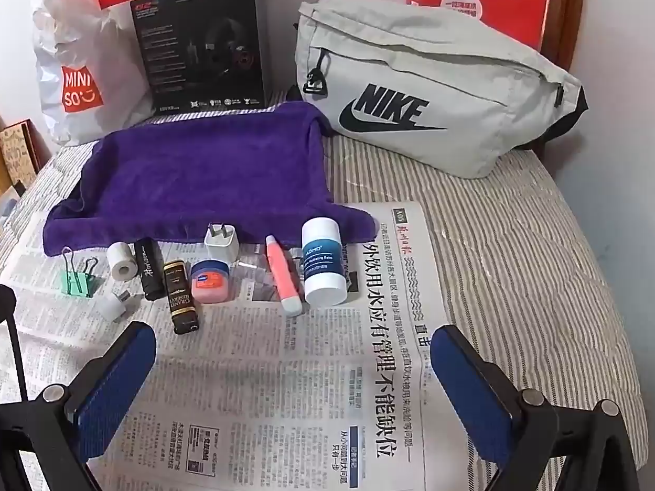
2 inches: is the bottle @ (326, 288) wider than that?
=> No.
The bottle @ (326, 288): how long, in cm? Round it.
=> Approximately 8 centimetres.
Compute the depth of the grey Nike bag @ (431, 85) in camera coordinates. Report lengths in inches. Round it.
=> Approximately 13 inches.
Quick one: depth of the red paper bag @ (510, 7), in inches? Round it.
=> Approximately 13 inches.
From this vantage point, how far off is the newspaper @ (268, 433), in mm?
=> Approximately 204 millimetres.
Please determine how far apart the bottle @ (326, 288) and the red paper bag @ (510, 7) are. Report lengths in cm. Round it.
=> Approximately 52 centimetres.
